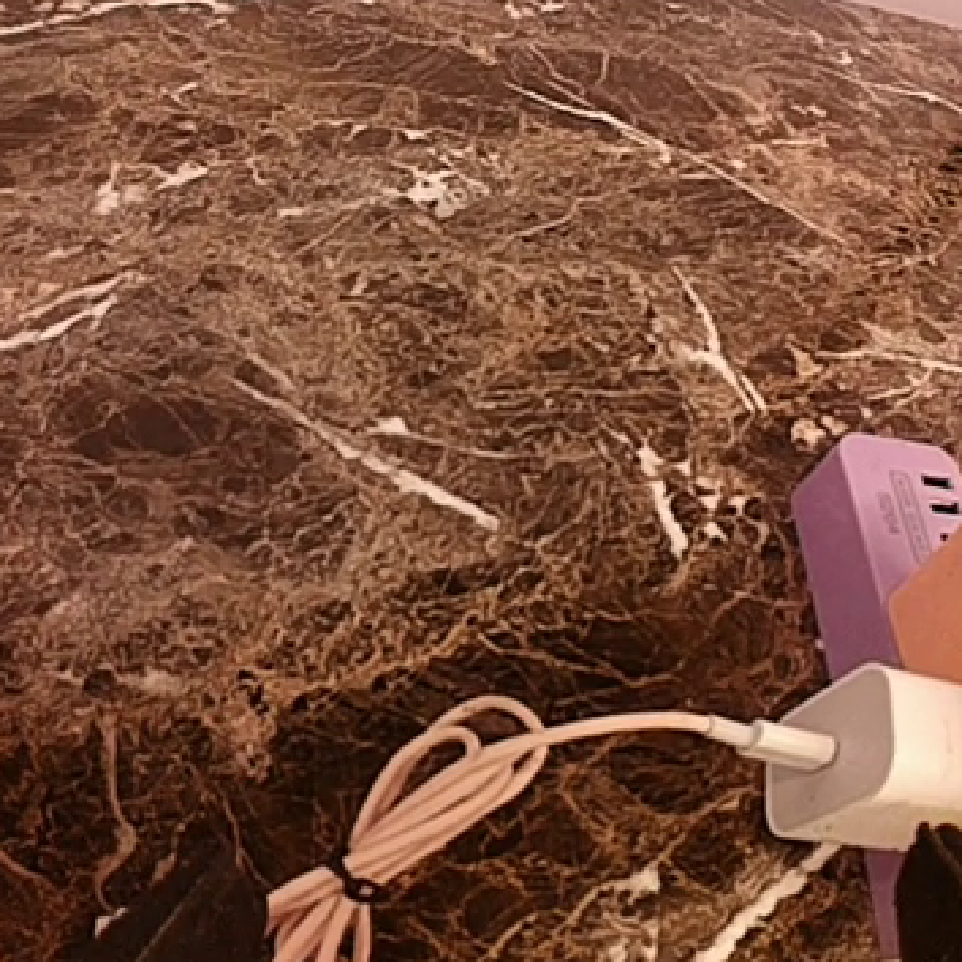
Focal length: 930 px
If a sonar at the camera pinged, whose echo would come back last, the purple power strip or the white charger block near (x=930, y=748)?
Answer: The purple power strip
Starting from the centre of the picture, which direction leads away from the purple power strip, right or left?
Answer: Left
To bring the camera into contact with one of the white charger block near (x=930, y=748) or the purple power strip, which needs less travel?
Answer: The white charger block
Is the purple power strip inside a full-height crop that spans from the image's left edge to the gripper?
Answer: No
